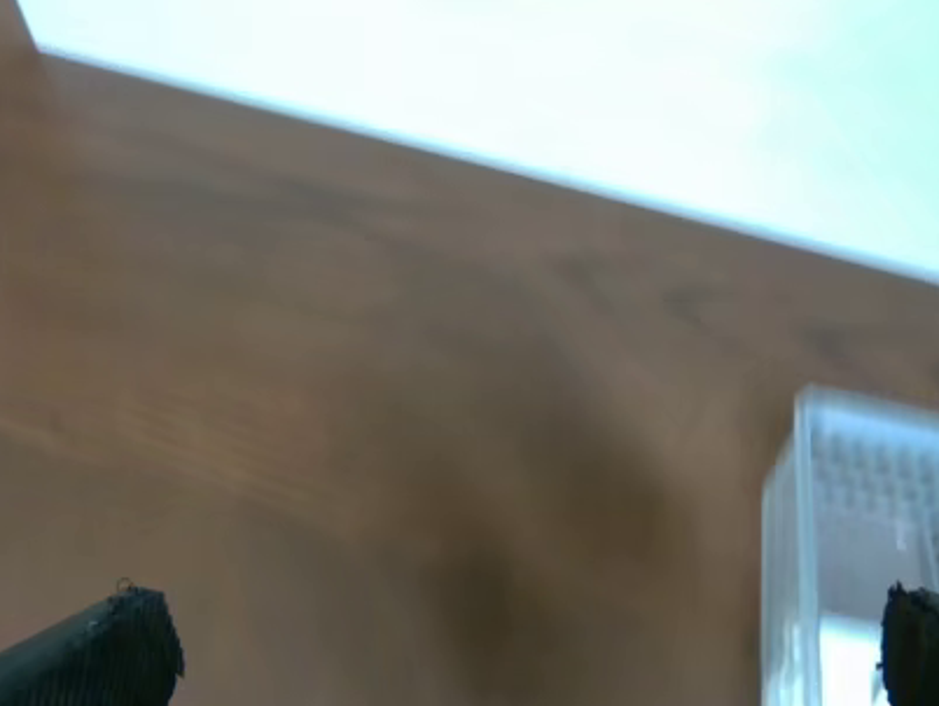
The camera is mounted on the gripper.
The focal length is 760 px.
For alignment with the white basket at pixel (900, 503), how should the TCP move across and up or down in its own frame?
Shift 9.3 inches right and 8.3 inches down.
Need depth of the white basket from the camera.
Depth: 18.4 inches.
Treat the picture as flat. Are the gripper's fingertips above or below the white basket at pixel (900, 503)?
In the picture, the gripper's fingertips are below the white basket at pixel (900, 503).
